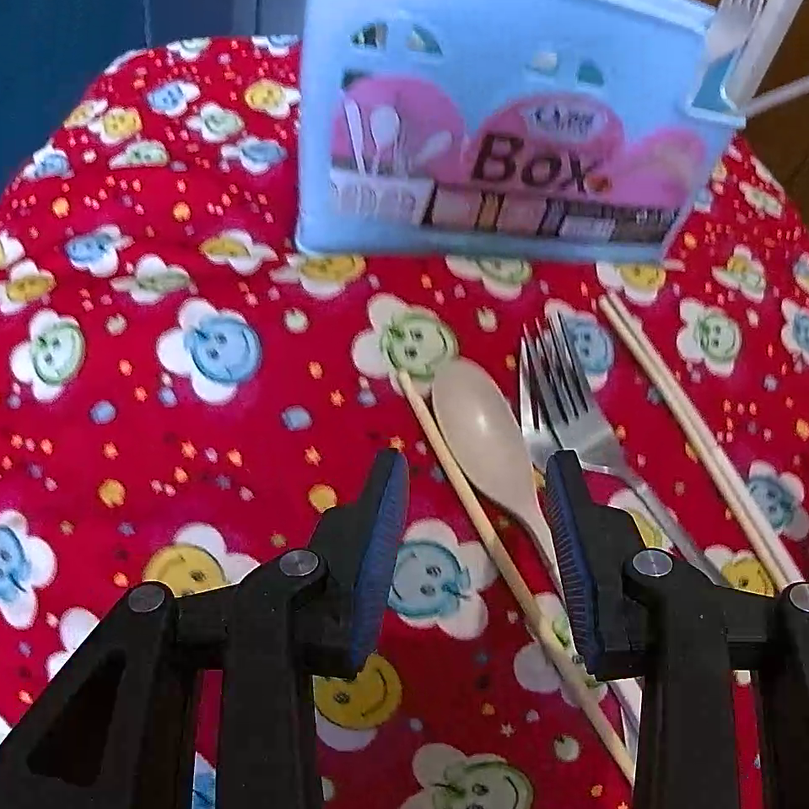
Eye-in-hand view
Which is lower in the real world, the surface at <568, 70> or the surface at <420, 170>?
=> the surface at <420, 170>
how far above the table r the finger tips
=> 4.4 cm
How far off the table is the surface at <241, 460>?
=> 0.0 cm
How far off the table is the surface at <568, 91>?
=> 9.4 cm
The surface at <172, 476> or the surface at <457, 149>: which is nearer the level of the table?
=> the surface at <172, 476>
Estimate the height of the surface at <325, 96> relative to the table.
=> 7.7 cm
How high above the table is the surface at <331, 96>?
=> 7.7 cm
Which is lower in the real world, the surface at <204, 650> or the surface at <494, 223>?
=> the surface at <494, 223>
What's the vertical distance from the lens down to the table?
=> 16.4 cm
